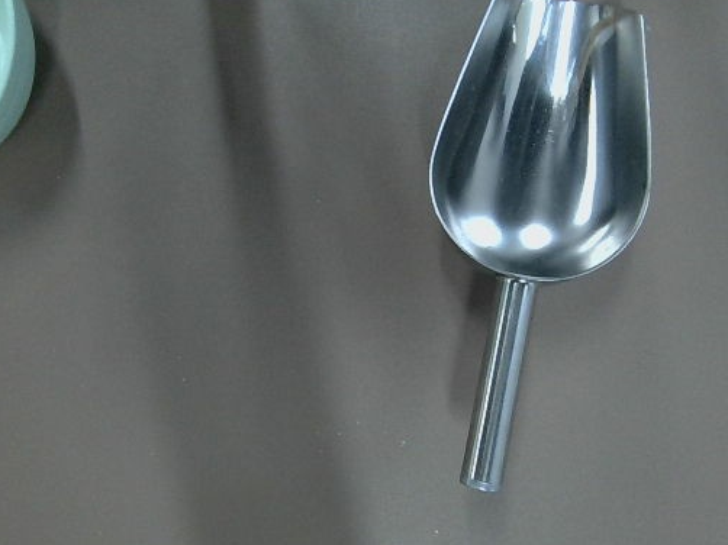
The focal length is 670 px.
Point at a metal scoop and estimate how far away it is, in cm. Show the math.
Pixel: (541, 151)
Edges: (454, 242), (628, 242)
Size in pixels = 628 − 454 = 174 px
Actual size ≈ 7.5 cm
Distance = focal length × actual size / size in pixels = 670 × 7.5 / 174 = 28.9 cm
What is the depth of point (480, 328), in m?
0.342
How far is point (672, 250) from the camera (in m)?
0.331
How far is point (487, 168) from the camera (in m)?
0.310
